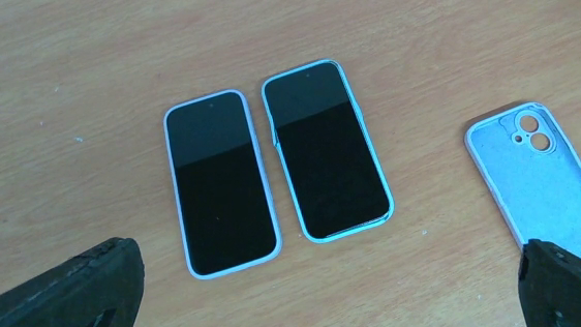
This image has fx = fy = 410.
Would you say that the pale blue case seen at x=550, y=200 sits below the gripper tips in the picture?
no

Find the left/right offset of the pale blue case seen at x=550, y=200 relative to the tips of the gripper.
right: 6.9 inches

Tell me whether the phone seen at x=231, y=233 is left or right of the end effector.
left

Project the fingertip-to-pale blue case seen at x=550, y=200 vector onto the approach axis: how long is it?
~7.7 inches

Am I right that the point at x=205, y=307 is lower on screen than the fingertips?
yes

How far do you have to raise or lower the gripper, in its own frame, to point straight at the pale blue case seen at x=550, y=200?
down: 5.1 inches

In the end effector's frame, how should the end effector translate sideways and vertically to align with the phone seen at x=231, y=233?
left: 3.1 inches, down: 5.9 inches

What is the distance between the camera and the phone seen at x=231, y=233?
~12.6 inches

